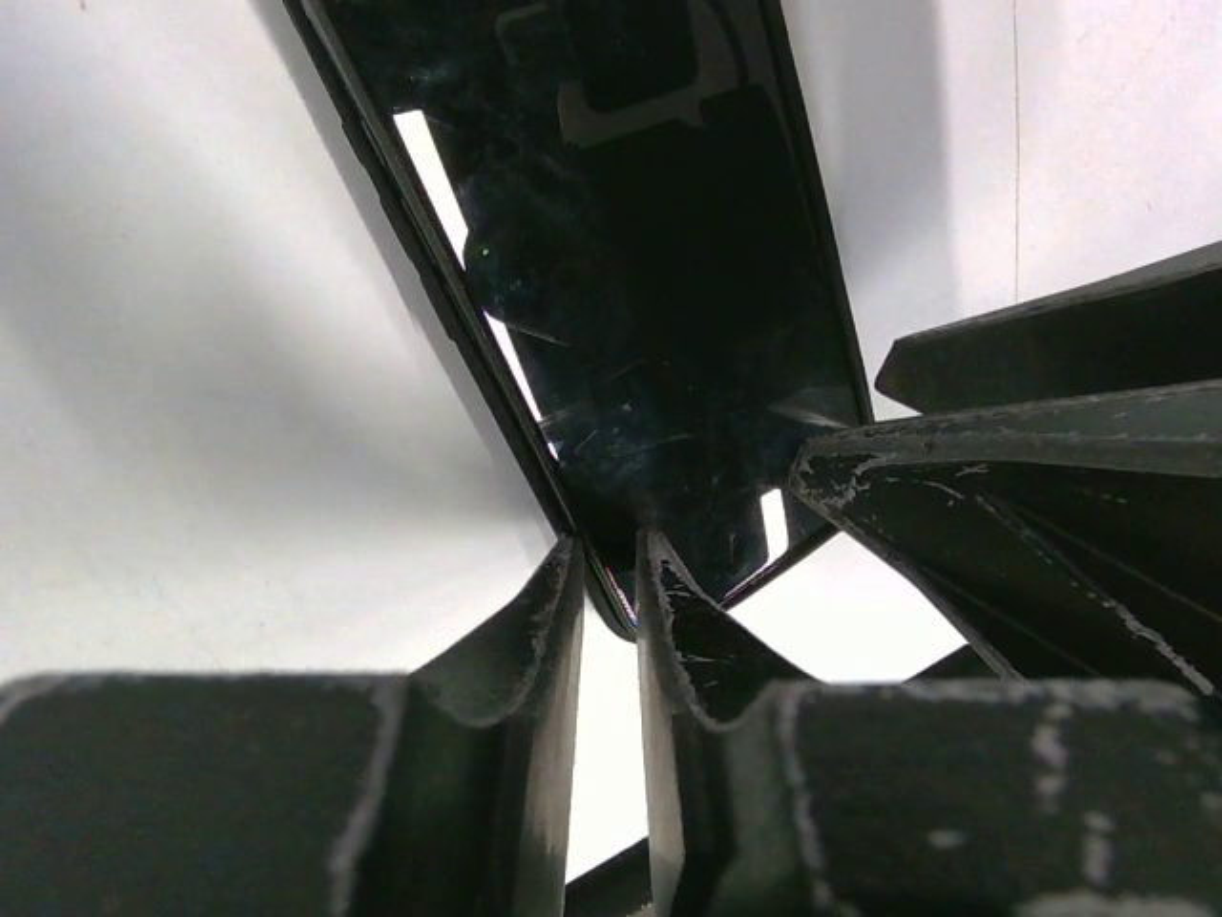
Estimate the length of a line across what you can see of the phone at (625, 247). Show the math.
Physical size ≈ 7.5 cm
Opposite edges: (449, 331), (813, 159)
Size in the image = √((813 - 449)² + (331 - 159)²) = 403 px
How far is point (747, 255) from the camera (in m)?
0.140
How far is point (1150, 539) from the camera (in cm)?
9.1
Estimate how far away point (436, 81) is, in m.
0.109
